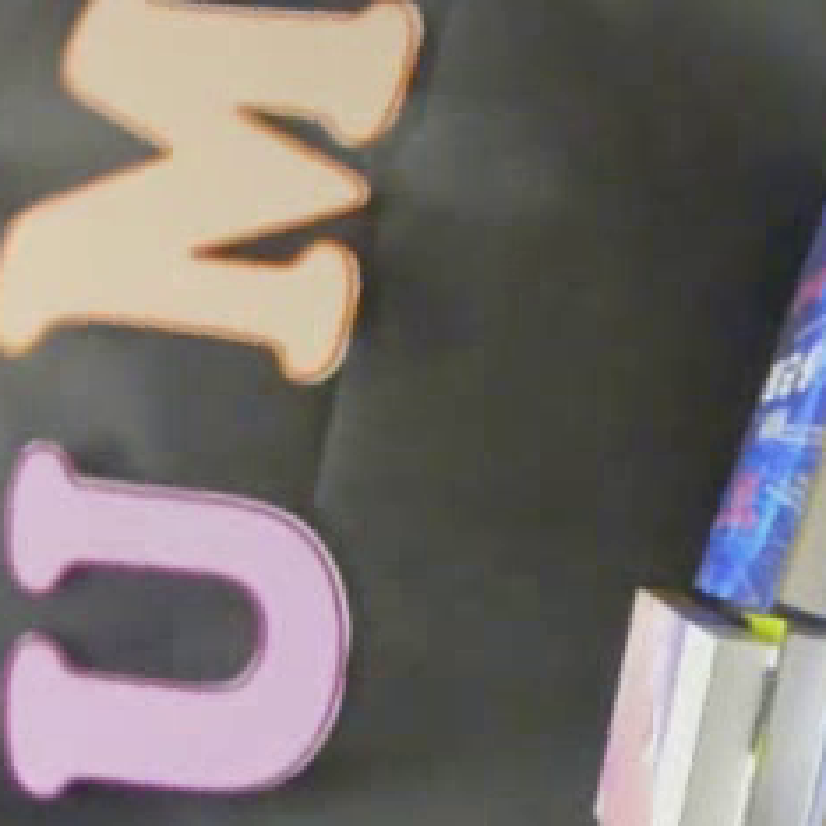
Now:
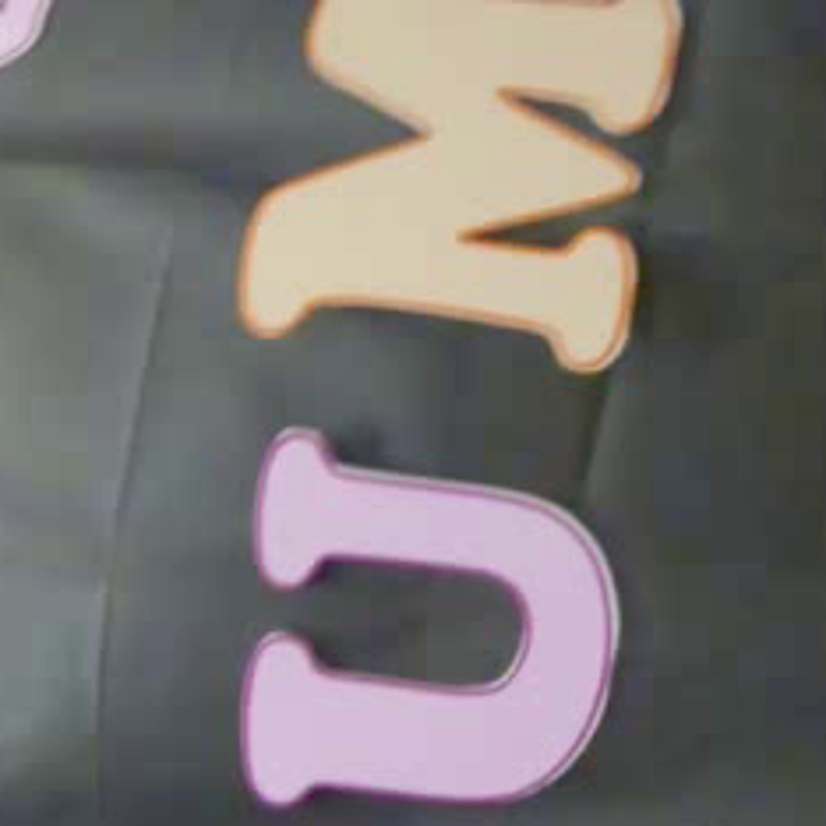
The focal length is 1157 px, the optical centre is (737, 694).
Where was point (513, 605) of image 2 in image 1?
[249, 606]
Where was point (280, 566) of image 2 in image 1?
[30, 572]
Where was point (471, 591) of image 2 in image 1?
[210, 593]
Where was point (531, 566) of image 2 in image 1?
[264, 569]
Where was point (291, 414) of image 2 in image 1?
[36, 427]
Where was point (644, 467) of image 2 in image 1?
[370, 473]
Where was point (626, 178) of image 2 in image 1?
[355, 191]
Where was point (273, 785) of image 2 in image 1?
[36, 779]
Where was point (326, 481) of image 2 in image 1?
[69, 491]
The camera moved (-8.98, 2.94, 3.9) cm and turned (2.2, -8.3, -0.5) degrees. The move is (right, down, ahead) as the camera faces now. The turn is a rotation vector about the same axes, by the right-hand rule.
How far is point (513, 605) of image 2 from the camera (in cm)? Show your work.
Same point in image 1: (249, 606)
Lens distortion: too large to triangulate
Depth by eye ≈ 85.1 cm
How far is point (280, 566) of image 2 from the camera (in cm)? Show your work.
Same point in image 1: (30, 572)
Lens distortion: too large to triangulate
Depth by eye ≈ 82.7 cm
